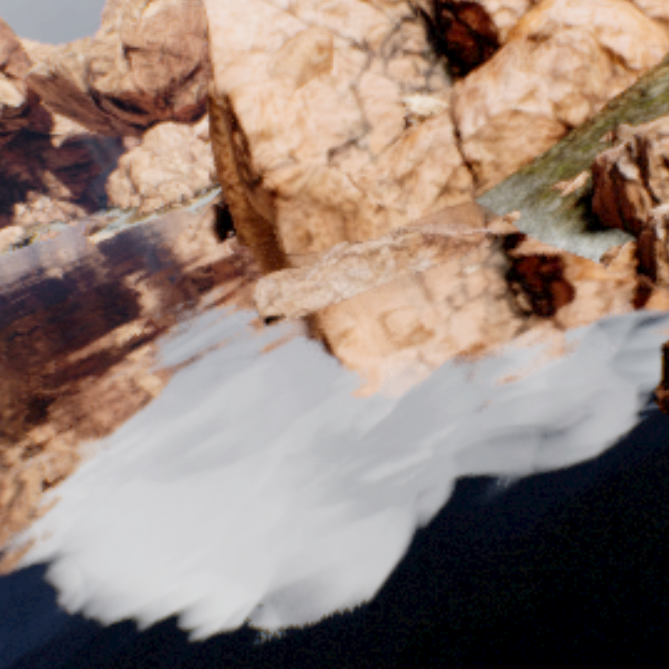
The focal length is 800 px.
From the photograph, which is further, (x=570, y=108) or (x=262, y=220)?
(x=262, y=220)

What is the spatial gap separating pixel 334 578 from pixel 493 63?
46032 millimetres

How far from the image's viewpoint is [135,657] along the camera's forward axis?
19207mm

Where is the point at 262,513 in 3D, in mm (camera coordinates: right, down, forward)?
(-1953, 5080, 23287)

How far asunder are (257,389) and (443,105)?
34.3 m

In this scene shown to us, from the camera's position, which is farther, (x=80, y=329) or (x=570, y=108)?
(x=80, y=329)

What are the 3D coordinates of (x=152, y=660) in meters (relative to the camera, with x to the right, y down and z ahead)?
(-4.01, 7.36, 18.87)

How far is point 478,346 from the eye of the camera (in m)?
28.6

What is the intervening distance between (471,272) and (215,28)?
32599 mm

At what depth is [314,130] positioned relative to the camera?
5834 centimetres

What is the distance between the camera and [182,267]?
66534mm

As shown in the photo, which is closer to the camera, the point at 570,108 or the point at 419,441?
the point at 419,441

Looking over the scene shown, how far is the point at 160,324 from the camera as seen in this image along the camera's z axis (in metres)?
50.0

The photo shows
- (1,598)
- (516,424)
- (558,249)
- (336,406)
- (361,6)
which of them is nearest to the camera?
(516,424)

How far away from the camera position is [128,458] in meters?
31.2

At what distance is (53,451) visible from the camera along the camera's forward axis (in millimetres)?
35083

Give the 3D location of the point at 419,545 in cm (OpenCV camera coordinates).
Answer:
(207, 496, 1887)

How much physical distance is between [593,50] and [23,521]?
43.6 meters

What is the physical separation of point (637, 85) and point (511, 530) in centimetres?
3990

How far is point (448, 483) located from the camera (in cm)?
2089

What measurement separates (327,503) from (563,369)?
333 inches

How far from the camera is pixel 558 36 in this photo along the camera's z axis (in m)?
51.8

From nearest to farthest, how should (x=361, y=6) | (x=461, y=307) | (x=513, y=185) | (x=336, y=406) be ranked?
(x=336, y=406) < (x=461, y=307) < (x=513, y=185) < (x=361, y=6)
